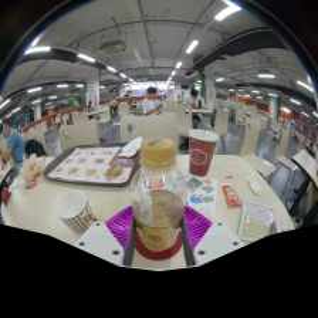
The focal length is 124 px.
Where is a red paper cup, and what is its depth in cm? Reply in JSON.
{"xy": [203, 150], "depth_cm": 32.0}
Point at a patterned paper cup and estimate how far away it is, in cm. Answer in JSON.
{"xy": [75, 215], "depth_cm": 15.8}
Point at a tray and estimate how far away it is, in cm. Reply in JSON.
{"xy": [91, 165], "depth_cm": 40.0}
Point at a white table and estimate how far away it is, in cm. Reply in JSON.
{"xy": [100, 199], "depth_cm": 27.3}
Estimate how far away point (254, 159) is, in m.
1.101
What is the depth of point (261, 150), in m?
2.279
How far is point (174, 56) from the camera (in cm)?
425.5
